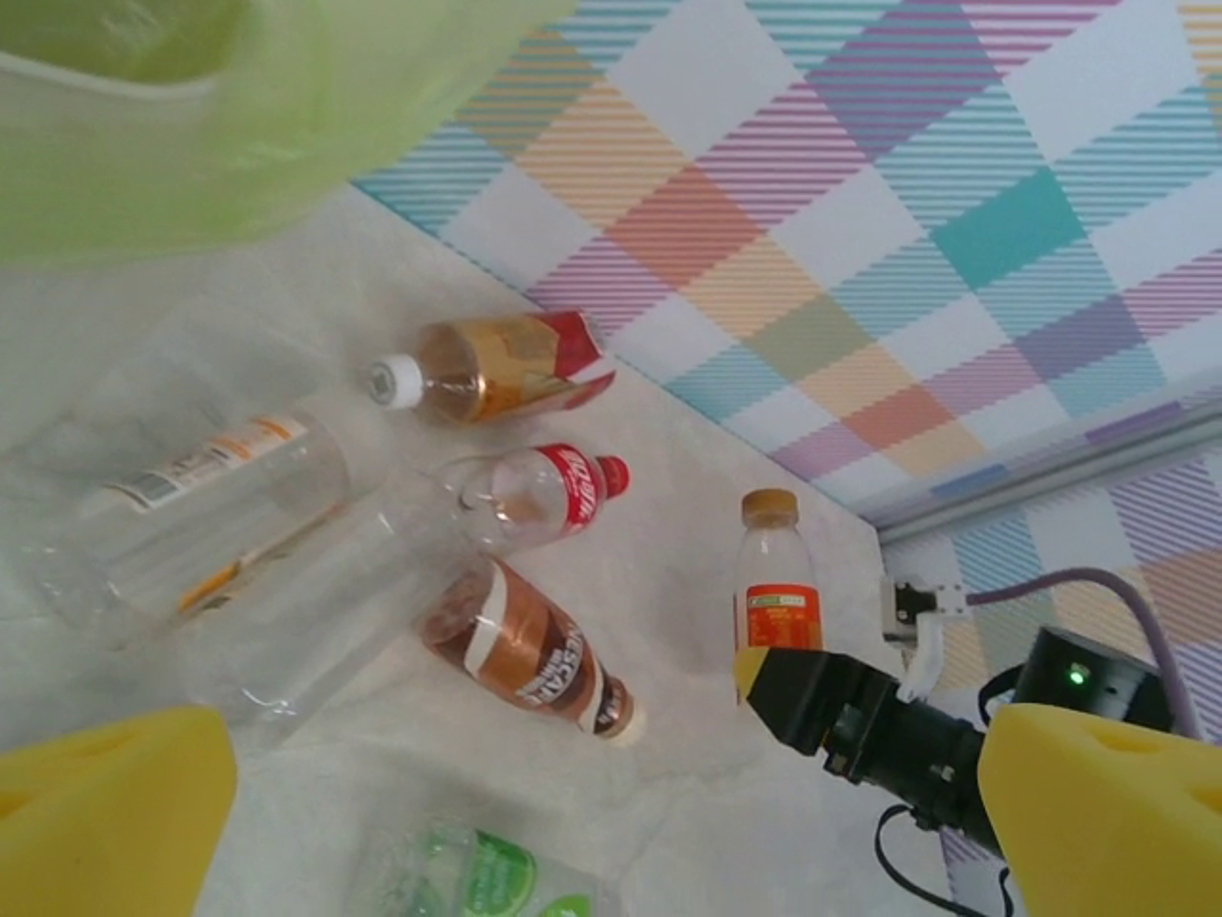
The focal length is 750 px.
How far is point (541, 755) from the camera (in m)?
0.439
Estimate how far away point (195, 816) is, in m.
0.086
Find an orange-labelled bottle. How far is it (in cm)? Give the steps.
Pixel: (774, 602)
Opposite edges: (736, 570), (812, 568)
Size in the image = sqrt((812 - 736)^2 + (570 - 568)^2) = 76 px
Actual size: about 5.1 cm
Depth = focal length * actual size / size in the image = 750 * 5.1 / 76 = 50.3 cm
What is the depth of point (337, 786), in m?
0.347
